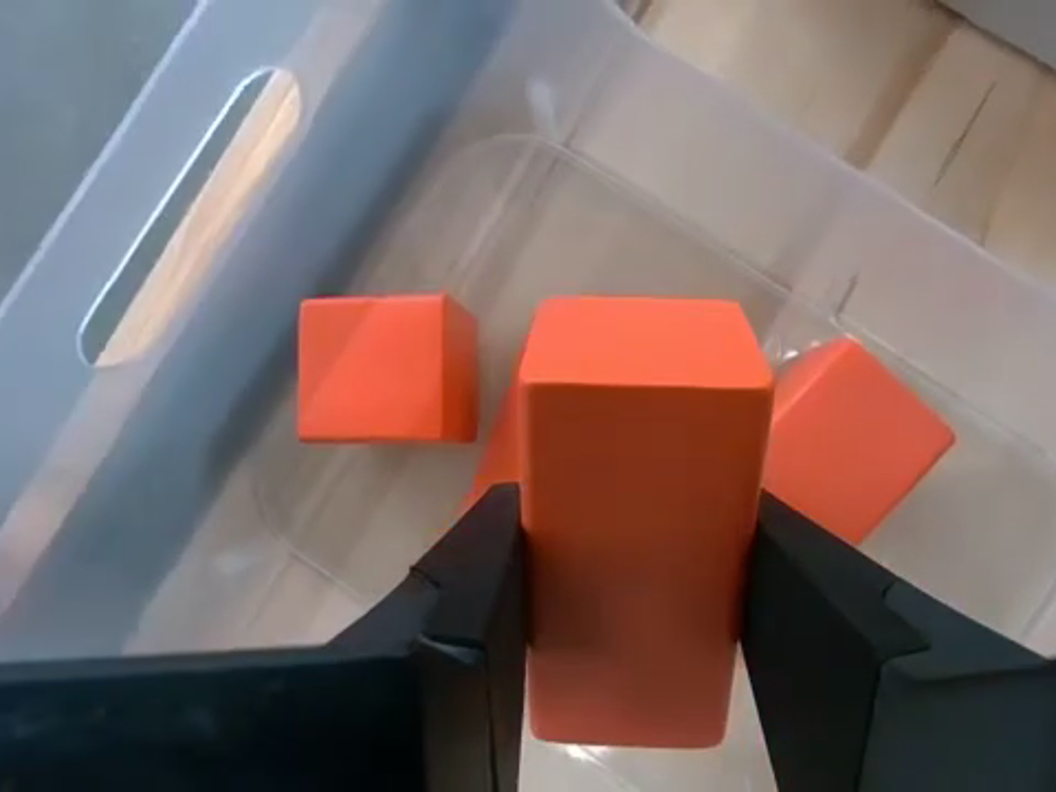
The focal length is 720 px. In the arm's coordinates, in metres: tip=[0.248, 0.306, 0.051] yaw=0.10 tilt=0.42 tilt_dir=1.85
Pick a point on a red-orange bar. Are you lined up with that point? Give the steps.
Red-orange bar: pixel (647, 372)
Going straight down, the gripper lands at: (651, 526)
Error right in the picture ≈ -0.001 m
Error up in the picture ≈ 0.020 m
Picture right, in the arm's axes = (cos(yaw), sin(yaw)) = (cos(0.10), sin(0.10)) = (0.995, 0.100)
Picture up, in the arm's axes = (-sin(yaw), cos(yaw)) = (-0.100, 0.995)
Move = error right × picture right + error up × picture up = -0.001 × (0.995, 0.100) + 0.020 × (-0.100, 0.995) = (-0.003, 0.020) m
New position = tip + move = (0.248, 0.306) + (-0.003, 0.020) = (0.245, 0.326) m
Length of the move = √((-0.003)² + 0.020²) = 0.02022 m
Lined up (within 0.02 m)? 0.02022 ≥ 0.02, so no
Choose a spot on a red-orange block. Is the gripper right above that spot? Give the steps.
Red-orange block: pixel (388, 348)
Going straight down, the gripper lands at: (651, 526)
Error right in the picture ≈ -0.052 m
Error up in the picture ≈ 0.031 m
Picture right, in the arm's axes = (cos(yaw), sin(yaw)) = (cos(0.10), sin(0.10)) = (0.995, 0.100)
Picture up, in the arm's axes = (-sin(yaw), cos(yaw)) = (-0.100, 0.995)
Move = error right × picture right + error up × picture up = -0.052 × (0.995, 0.100) + 0.031 × (-0.100, 0.995) = (-0.055, 0.026) m
New position = tip + move = (0.248, 0.306) + (-0.055, 0.026) = (0.193, 0.332) m
Length of the move = √((-0.055)² + 0.026²) = 0.061 m
Lined up (within 0.02 m)? 0.061 ≥ 0.02, so no
